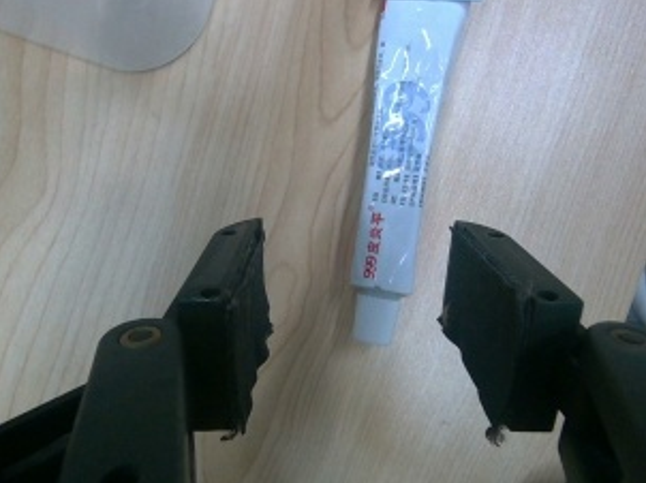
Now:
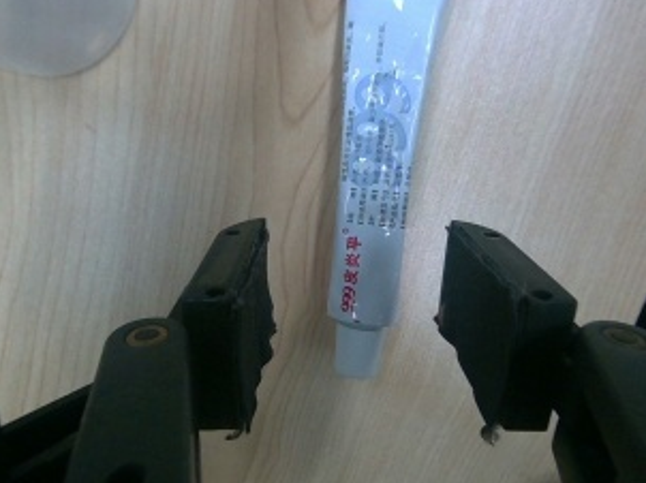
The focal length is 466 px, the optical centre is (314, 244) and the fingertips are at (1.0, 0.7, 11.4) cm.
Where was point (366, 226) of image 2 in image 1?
[389, 205]
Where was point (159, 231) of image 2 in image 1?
[203, 208]
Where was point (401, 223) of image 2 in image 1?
[419, 202]
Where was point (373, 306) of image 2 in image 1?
[393, 274]
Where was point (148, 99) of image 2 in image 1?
[208, 95]
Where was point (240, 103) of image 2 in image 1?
[285, 102]
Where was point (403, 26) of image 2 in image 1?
[425, 47]
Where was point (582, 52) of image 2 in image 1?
[570, 81]
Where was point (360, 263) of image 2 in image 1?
[382, 236]
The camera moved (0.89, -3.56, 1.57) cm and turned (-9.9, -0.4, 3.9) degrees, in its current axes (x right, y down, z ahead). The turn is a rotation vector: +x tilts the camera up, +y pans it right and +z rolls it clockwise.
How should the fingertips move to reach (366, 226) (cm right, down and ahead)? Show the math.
Match in image 1: (389, 205)
Lens distortion: small
With the camera's turn undone = (389, 205) rotated by (9.9, 0.4, -3.9) degrees = (389, 116)
Shift in y = 116 - 226 = -110 px
Pixels from centre = 116 - 244 = -128 px
Depth = (focal length * move down - pixels from centre * move ahead) / shift = (466 * (-3.56) - (-128) * 1.57) / (-110) = (-1658.96 - (-200.96)) / (-110) = -1458 / (-110) = 13.3 cm
Right of the camera = (x - centre x) * depth / focal length = (366 - 314) * 13.3 / 466 = 1.5 cm
Down from the camera = (y - centre y) * depth / focal length = (226 - 244) * 13.3 / 466 = -0.5 cm
Offset = (right, down, depth) - fingertips = (1.5, -0.5, 13.3) - (1.0, 0.7, 11.4) = (0.5, -1.2, 1.9) cm
If I closed now, would that point be between the fingertips? no
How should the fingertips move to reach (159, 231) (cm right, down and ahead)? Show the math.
Match in image 1: (203, 208)
Lens distortion: small
With the camera's turn undone = (203, 208) rotated by (9.9, 0.4, -3.9) degrees = (198, 133)
Shift in y = 133 - 231 = -98 px
Pixels from centre = 133 - 244 = -111 px
Depth = (focal length * move down - pixels from centre * move ahead) / shift = (466 * (-3.56) - (-111) * 1.57) / (-98) = (-1658.96 - (-174.27)) / (-98) = -1484.69 / (-98) = 15.1 cm
Right of the camera = (x - centre x) * depth / focal length = (159 - 314) * 15.1 / 466 = -5.0 cm
Down from the camera = (y - centre y) * depth / focal length = (231 - 244) * 15.1 / 466 = -0.4 cm
Offset = (right, down, depth) - fingertips = (-5.0, -0.4, 15.1) - (1.0, 0.7, 11.4) = (-6.0, -1.1, 3.7) cm
If I closed now, would that point be between the fingertips? no
